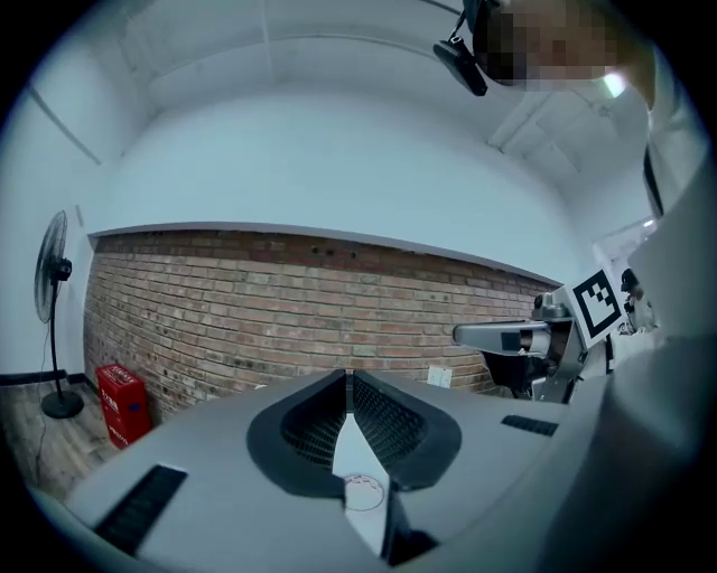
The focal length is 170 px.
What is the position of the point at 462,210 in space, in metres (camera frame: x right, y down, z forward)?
(0.640, -0.465, 0.895)

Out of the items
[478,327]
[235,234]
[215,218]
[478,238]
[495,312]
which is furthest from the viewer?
[495,312]

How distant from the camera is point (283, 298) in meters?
0.786

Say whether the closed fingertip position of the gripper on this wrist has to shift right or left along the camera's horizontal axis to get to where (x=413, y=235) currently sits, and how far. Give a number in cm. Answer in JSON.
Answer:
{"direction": "right", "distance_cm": 26.9}

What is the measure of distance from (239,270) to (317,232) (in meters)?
0.461

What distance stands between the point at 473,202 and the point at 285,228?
116.9cm

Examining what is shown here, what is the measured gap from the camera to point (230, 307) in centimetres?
73.5

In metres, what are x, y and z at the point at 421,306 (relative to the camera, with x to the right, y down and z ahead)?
(0.348, 0.108, 0.887)

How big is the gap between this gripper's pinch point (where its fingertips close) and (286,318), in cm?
75.4

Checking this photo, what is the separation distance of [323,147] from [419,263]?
0.895 metres

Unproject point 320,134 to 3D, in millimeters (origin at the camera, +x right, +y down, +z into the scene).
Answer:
(-231, -954, 840)

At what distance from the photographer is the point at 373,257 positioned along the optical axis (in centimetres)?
89.7

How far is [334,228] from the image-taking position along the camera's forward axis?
2.417ft

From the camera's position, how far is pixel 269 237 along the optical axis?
0.830 meters

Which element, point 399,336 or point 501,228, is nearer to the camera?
point 399,336

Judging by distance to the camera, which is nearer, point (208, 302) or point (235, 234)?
point (208, 302)

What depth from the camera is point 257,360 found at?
708mm

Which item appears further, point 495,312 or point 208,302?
point 495,312

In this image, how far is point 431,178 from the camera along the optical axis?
0.902m

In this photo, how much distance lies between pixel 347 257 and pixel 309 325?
390mm

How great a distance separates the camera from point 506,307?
39.34 inches

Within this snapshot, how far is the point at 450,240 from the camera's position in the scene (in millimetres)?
833

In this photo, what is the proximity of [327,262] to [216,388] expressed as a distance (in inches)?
35.18

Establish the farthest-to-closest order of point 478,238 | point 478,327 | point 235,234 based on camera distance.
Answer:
point 478,238, point 235,234, point 478,327

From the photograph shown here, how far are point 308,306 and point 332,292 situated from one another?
0.132m

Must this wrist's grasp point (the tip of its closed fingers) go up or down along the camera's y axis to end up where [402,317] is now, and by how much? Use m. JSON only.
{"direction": "down", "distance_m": 0.108}

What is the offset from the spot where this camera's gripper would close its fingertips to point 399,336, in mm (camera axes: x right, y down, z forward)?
(204, 203, 724)
